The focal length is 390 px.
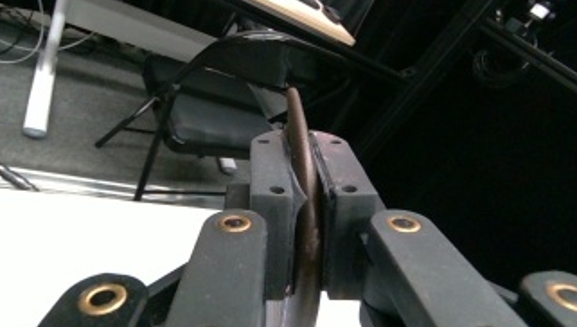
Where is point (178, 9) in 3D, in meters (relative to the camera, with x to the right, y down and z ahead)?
(-0.468, -0.655, 1.631)

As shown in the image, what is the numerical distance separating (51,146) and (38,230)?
104.7 centimetres

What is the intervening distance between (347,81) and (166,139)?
50.6cm

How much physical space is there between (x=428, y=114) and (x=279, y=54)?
69.3 cm

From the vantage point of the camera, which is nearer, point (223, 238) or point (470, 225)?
point (223, 238)

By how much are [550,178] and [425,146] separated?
0.389 meters

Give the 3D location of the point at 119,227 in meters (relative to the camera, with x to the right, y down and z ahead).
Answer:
(-0.191, 0.072, 0.428)

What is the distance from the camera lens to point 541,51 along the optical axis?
113.9 centimetres

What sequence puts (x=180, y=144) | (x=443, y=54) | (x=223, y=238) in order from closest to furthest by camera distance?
(x=223, y=238) < (x=180, y=144) < (x=443, y=54)

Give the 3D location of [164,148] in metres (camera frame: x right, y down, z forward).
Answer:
(-0.500, -0.061, 1.542)

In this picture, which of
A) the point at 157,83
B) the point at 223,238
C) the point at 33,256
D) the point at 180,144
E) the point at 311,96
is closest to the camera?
the point at 223,238

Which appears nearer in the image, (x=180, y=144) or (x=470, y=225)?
(x=180, y=144)

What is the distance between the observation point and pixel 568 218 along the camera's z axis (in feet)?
3.462

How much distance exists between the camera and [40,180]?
3.734 feet

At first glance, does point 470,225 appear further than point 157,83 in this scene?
Yes

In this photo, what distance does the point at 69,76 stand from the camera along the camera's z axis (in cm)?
156.4

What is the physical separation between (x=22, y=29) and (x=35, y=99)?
1.641ft

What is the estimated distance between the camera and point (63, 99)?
4.744 ft

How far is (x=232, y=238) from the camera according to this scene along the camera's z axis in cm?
7.1

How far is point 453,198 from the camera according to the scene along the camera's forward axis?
50.98 inches

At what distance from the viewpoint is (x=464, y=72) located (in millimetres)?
1304

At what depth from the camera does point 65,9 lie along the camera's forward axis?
1325 mm

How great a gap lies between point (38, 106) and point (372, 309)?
1.514 m
